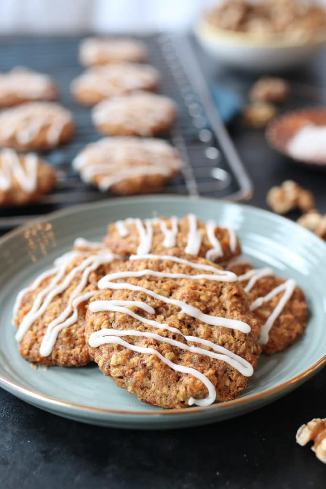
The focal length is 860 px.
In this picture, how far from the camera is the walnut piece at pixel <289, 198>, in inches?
20 in
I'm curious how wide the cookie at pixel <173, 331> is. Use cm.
7 cm
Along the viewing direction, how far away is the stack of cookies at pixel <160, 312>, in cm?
35 cm
